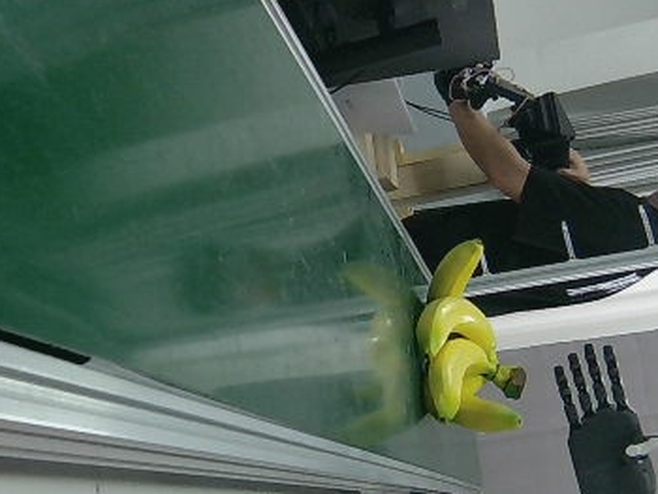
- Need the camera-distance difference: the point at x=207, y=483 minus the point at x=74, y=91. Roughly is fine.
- 541 millimeters
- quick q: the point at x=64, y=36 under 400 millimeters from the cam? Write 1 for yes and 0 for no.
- 1
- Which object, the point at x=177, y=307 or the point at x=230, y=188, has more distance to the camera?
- The point at x=230, y=188
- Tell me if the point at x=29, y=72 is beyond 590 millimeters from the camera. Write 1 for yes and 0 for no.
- 0
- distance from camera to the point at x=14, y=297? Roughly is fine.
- 208 millimeters
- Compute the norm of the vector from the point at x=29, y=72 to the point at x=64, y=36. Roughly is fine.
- 30 millimeters
